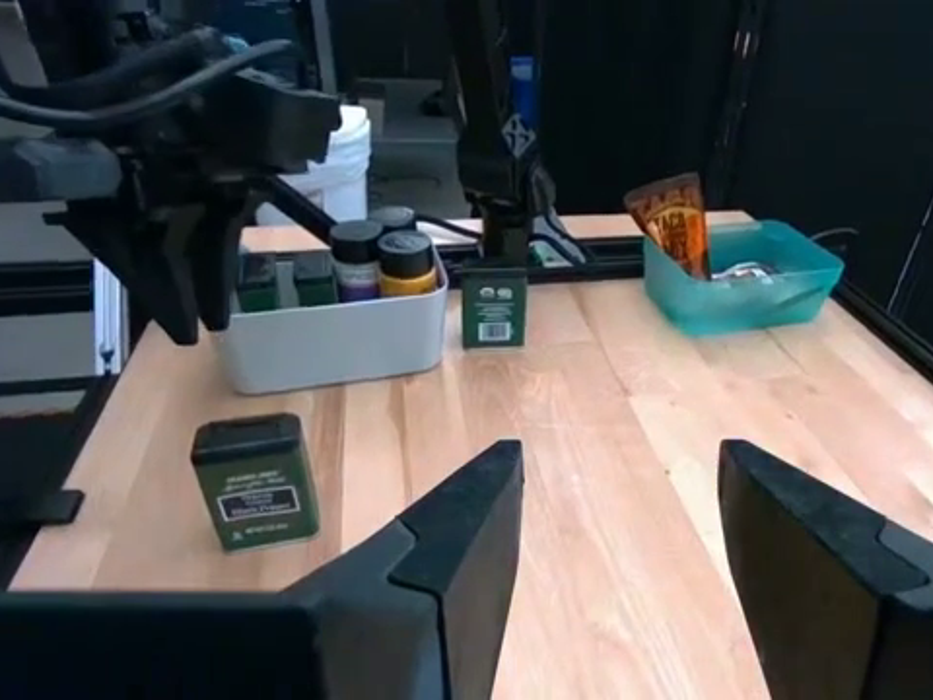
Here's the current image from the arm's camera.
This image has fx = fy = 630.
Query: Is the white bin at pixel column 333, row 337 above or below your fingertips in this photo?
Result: Above.
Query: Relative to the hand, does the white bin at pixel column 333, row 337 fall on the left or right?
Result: Left.
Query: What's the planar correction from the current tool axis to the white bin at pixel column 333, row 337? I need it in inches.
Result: 7.6 inches to the left and 4.3 inches down.
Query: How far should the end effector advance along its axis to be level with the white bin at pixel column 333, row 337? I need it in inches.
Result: 14.8 inches.
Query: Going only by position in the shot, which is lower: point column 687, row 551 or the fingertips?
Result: Point column 687, row 551.
